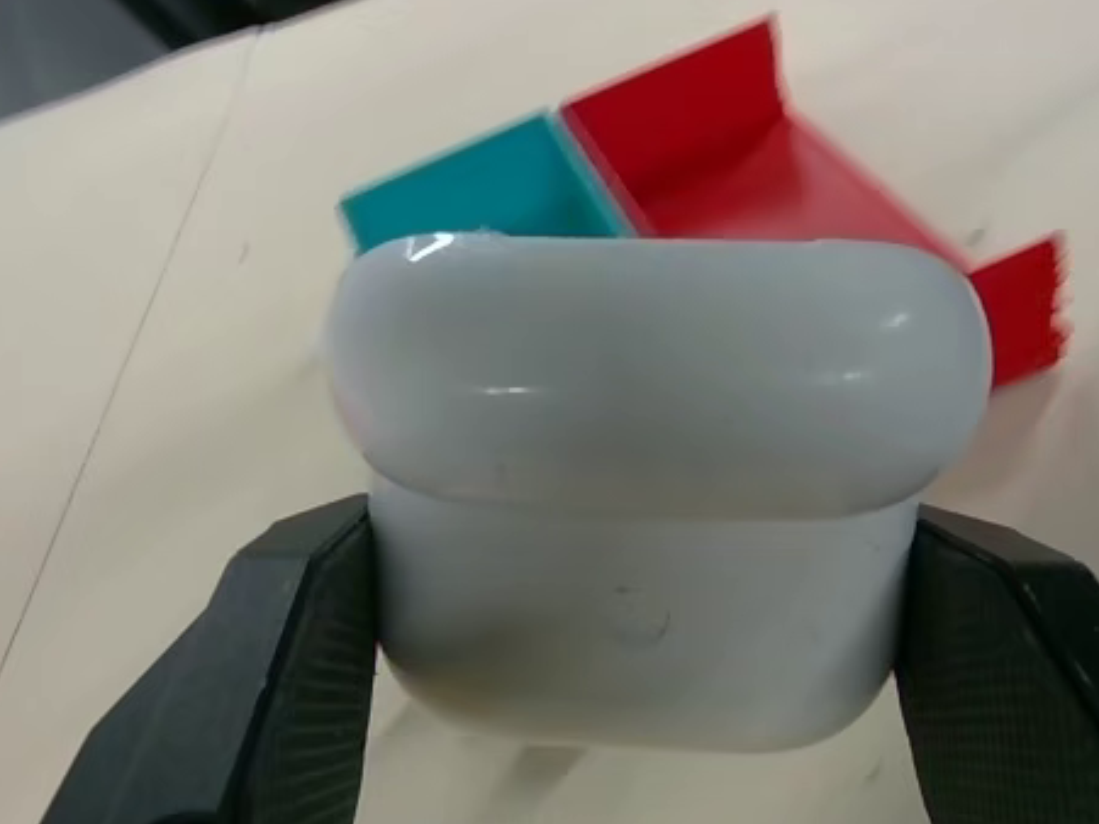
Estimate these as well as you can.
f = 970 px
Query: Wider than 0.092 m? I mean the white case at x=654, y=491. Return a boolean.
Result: false
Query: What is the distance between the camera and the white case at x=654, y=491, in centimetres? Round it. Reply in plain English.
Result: The depth of the white case at x=654, y=491 is 8 cm.
